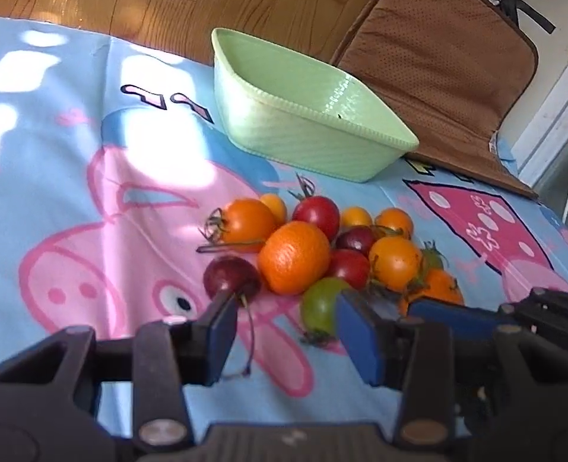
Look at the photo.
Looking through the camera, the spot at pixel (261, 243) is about 23 cm away.
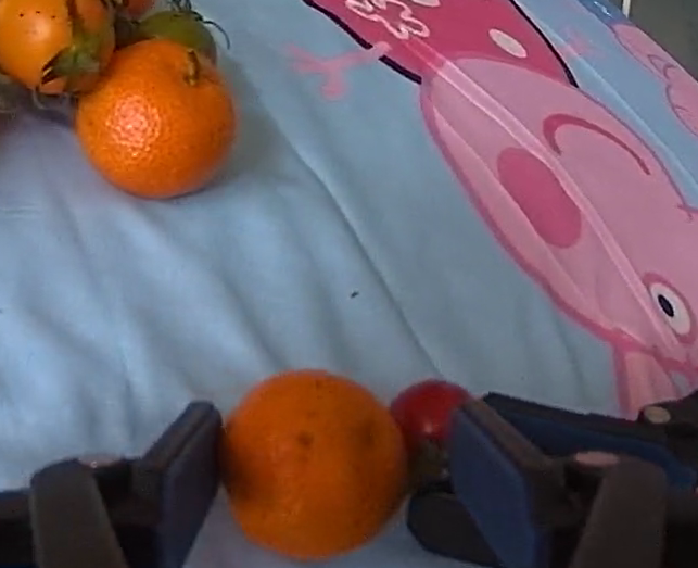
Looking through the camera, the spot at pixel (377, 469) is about 14 cm away.
